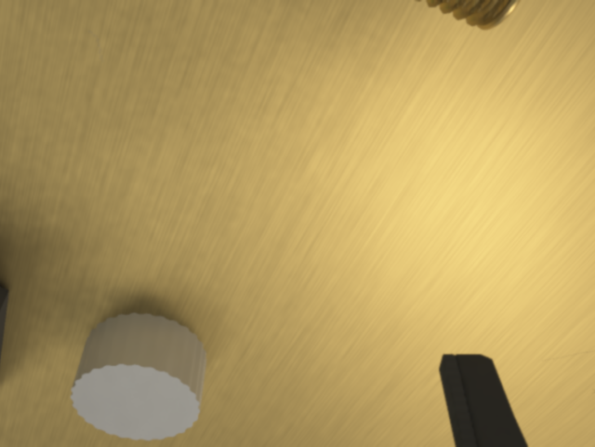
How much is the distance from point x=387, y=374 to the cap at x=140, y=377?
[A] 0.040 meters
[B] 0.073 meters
B
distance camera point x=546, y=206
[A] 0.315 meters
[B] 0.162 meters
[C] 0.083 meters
B
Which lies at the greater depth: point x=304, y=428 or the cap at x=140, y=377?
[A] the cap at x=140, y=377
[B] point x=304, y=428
B
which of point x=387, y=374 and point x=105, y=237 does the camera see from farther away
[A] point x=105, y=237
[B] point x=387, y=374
B
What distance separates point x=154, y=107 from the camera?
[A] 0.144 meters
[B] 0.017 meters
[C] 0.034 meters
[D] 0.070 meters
A
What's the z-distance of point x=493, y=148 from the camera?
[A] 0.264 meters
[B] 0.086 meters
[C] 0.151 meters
C
